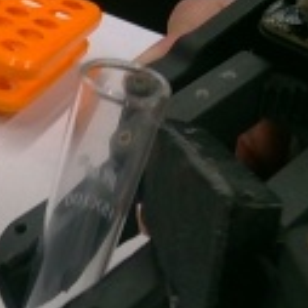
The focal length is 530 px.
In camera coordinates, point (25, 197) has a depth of 28.0 cm.
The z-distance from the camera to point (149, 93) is 9.1 cm.
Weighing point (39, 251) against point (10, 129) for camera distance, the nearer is point (39, 251).
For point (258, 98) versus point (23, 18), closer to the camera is point (258, 98).
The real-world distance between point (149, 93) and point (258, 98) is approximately 7.5 cm.
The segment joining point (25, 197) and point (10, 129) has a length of 6.0 cm.
